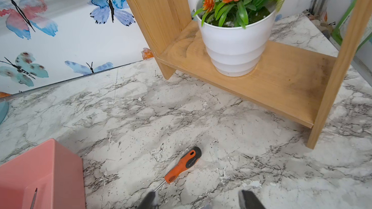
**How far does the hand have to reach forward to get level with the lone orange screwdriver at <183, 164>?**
Approximately 17.9 centimeters.

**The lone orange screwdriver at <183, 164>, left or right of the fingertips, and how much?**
2.3 centimeters left.

